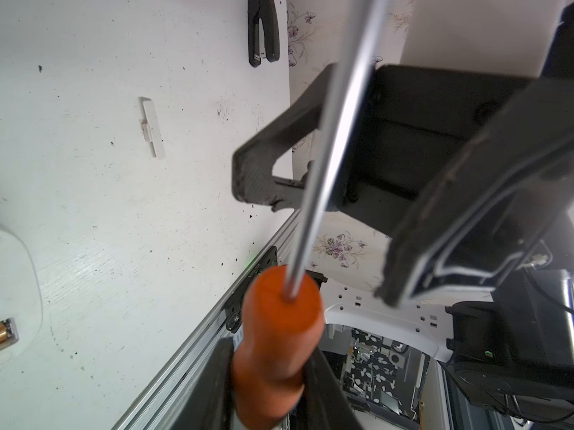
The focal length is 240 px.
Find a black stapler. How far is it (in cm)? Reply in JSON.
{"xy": [272, 37], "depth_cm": 38.6}
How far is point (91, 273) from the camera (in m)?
0.223
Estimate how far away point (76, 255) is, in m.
0.210
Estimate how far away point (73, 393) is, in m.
0.221
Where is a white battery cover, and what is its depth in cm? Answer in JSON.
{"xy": [151, 127], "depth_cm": 25.7}
